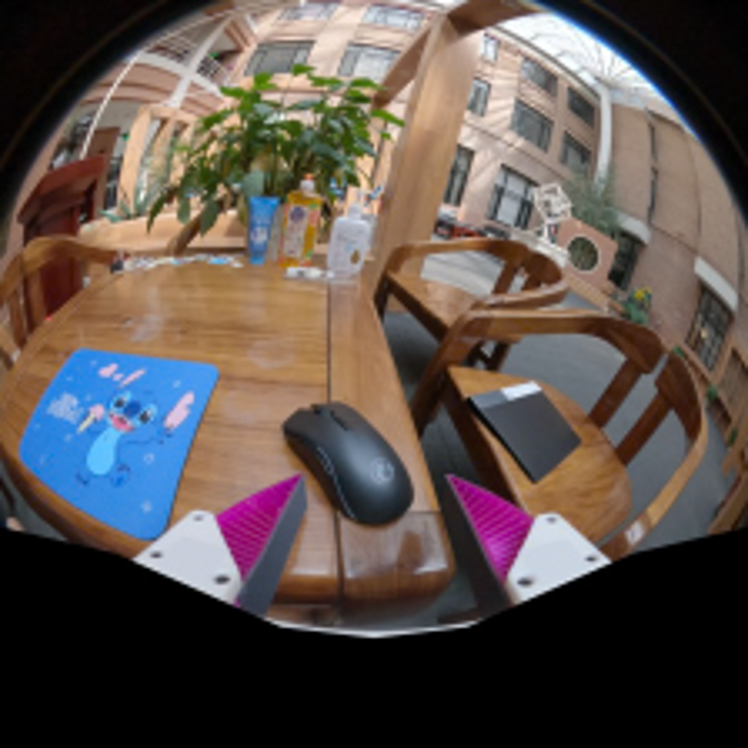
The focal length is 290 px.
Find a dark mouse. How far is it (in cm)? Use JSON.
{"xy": [362, 475], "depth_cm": 19.6}
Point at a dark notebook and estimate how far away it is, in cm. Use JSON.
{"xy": [525, 422], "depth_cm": 59.5}
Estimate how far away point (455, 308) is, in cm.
113.0
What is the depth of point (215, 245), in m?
1.429
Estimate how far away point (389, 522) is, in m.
0.197
